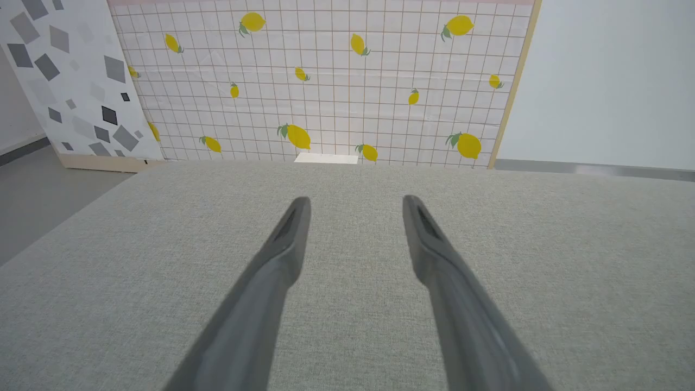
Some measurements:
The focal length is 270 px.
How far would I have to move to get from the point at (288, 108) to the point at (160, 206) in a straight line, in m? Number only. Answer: 0.559
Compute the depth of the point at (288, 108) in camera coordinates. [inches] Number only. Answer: 31.7
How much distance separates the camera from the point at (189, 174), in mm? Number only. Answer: 383
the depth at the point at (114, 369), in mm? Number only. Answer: 161
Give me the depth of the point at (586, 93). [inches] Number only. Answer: 32.9
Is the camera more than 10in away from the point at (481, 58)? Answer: yes
